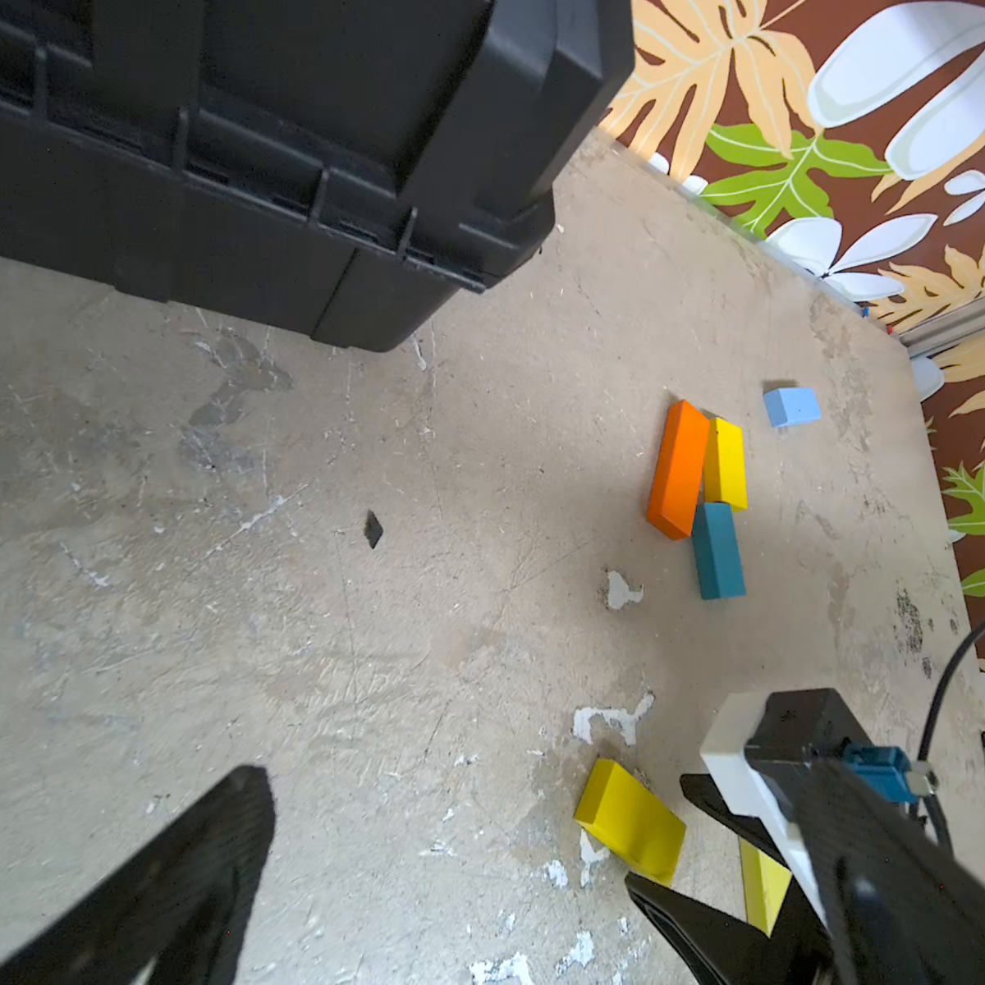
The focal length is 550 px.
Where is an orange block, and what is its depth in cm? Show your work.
Pixel: (679, 474)
Edges: (667, 535), (692, 405)
Span in the image = √((692 − 667)² + (535 − 405)²) = 132 px
Actual span ≈ 9.2 cm
Depth = focal length × actual span ÷ span in the image = 550 × 9.2 ÷ 132 = 38.3 cm
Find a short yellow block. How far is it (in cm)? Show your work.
Pixel: (625, 815)
Edges: (611, 850), (654, 795)
Span in the image = √((654 − 611)² + (850 − 795)²) = 70 px
Actual span ≈ 3.3 cm
Depth = focal length × actual span ÷ span in the image = 550 × 3.3 ÷ 70 = 25.9 cm
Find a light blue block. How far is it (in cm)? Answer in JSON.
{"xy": [794, 405], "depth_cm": 47.3}
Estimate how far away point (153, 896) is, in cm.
6.8
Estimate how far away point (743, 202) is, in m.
0.548
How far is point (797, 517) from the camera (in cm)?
46.4
